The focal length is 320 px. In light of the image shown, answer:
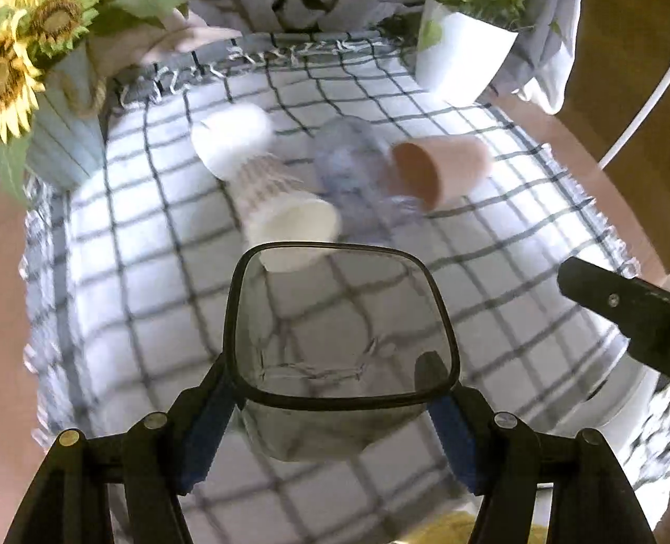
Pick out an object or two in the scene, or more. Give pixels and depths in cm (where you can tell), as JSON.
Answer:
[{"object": "clear glass cup", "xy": [341, 338]}, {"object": "checked cloth", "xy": [464, 338], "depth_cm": 25.9}]

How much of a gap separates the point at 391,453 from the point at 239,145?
0.287m

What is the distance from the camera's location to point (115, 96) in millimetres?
325

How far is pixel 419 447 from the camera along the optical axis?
215mm

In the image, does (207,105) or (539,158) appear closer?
(207,105)

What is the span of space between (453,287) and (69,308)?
1.176 ft

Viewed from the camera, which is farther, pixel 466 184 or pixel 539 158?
pixel 539 158

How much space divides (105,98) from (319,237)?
0.385 m

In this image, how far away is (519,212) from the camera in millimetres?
336

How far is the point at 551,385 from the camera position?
0.806 feet

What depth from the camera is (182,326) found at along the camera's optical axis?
0.772 feet

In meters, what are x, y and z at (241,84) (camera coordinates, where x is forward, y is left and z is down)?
(0.381, 0.129, -0.261)

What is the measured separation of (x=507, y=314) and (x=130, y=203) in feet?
1.285

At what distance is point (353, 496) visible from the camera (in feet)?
0.638

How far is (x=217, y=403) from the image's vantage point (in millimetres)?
88

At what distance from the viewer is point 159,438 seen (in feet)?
0.211

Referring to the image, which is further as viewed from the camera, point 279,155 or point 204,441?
point 279,155

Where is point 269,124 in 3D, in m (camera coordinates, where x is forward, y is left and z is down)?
(0.286, 0.063, -0.144)
